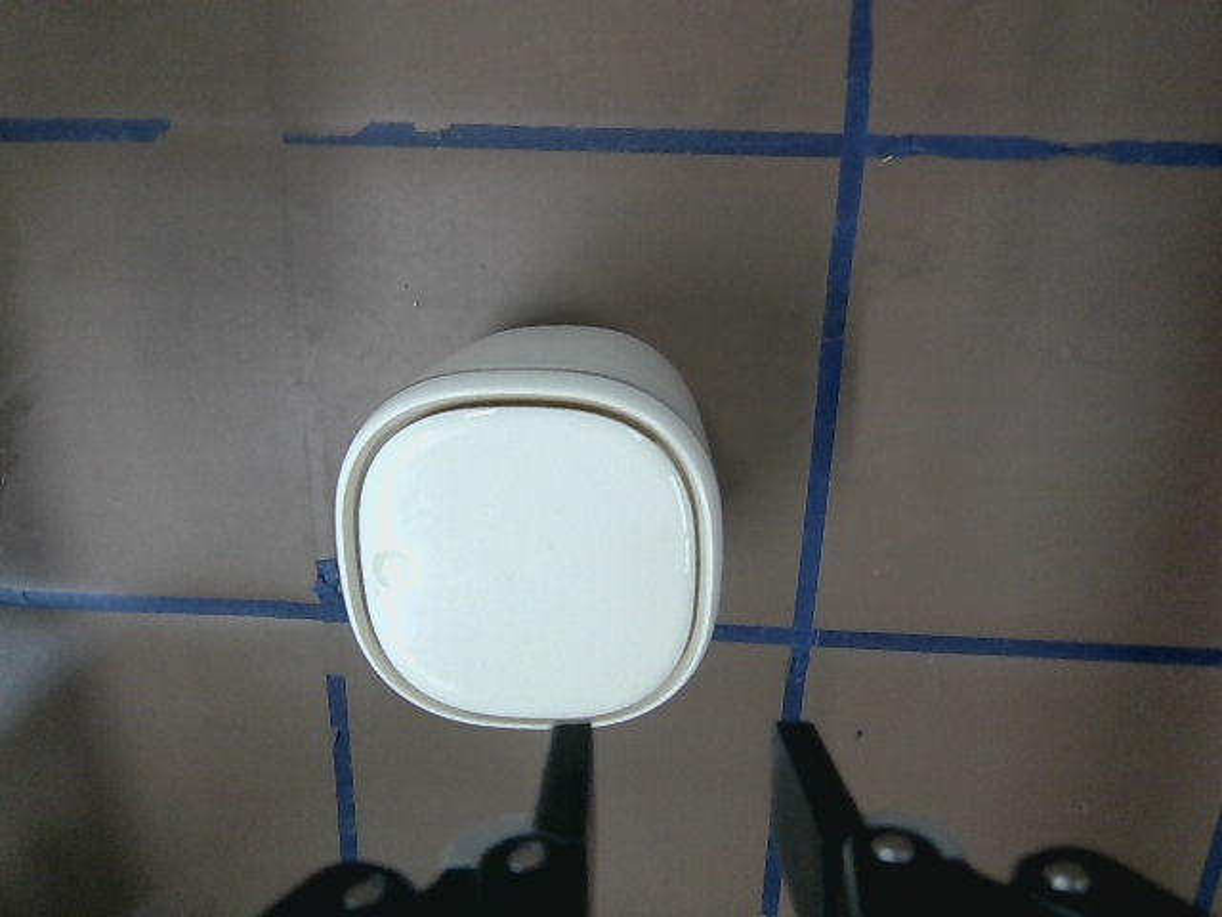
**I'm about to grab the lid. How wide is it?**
11.5 centimetres, roughly.

